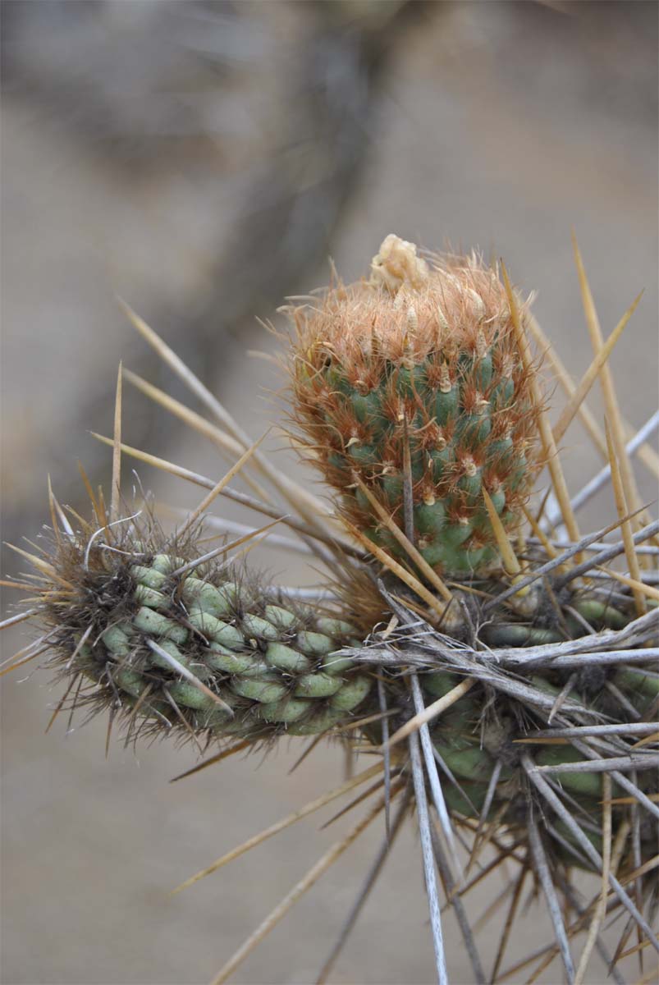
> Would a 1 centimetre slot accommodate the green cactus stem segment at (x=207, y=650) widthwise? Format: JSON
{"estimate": false}
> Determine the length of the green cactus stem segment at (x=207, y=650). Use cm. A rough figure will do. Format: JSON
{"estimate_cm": 5}
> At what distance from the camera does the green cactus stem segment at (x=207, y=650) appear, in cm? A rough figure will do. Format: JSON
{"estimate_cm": 20}
